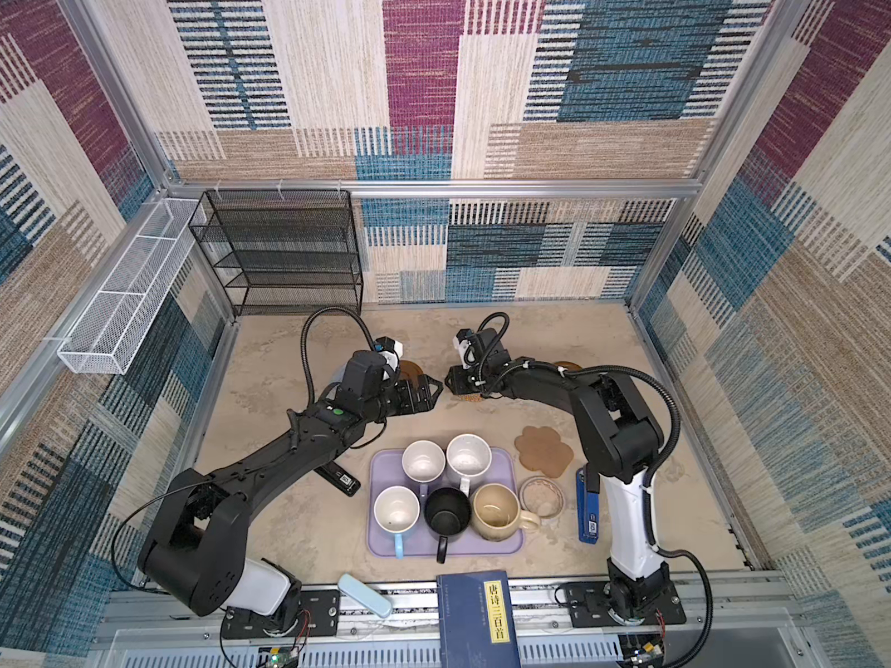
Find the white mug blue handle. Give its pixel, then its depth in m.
(396, 509), 0.849 m
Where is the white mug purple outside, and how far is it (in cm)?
(424, 462), 90.0 cm
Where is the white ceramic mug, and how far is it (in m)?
(469, 457), 0.911 m
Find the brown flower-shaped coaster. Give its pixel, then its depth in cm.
(541, 449), 93.4 cm
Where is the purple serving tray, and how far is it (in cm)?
(386, 467), 91.3 cm
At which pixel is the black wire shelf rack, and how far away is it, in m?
(275, 251), 1.113 m
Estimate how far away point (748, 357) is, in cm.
84.7
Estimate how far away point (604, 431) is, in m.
0.566
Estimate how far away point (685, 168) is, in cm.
95.3
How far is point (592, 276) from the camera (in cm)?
120.8
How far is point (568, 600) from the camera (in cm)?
75.3
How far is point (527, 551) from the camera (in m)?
0.819
